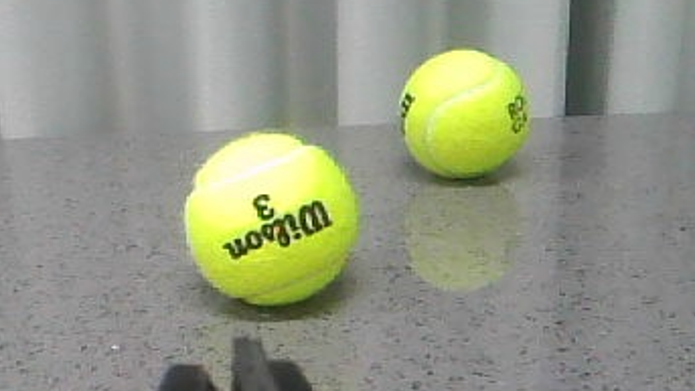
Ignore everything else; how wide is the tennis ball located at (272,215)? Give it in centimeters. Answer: 6.6 centimetres
